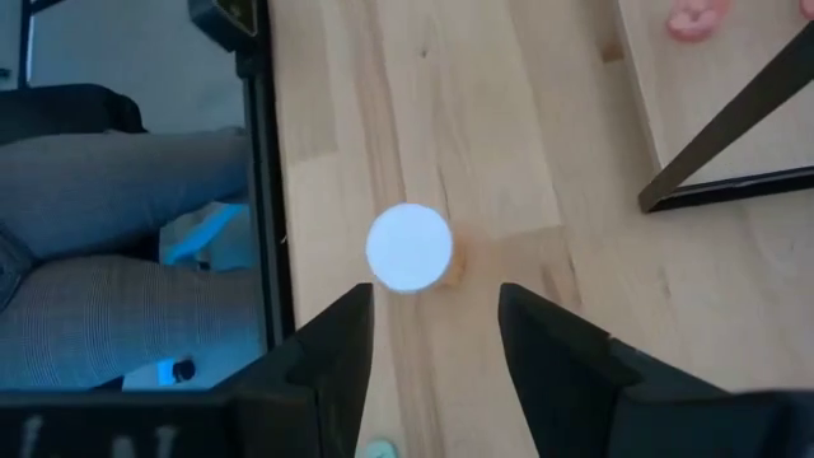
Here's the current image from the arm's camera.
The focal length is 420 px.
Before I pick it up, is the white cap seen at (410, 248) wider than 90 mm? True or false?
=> False
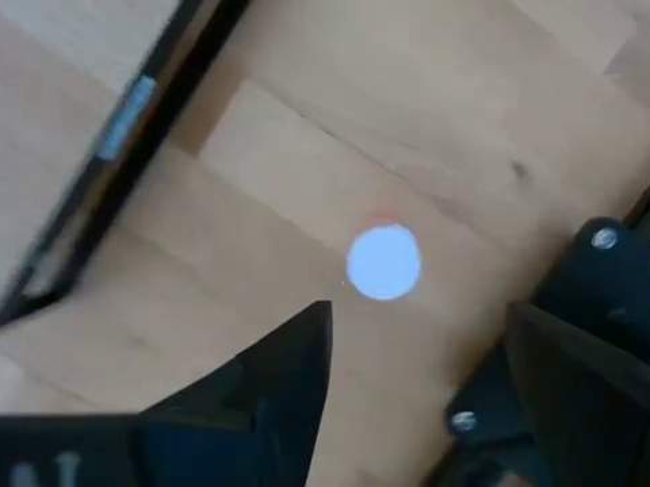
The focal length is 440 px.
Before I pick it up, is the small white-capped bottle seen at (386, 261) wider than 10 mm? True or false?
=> True
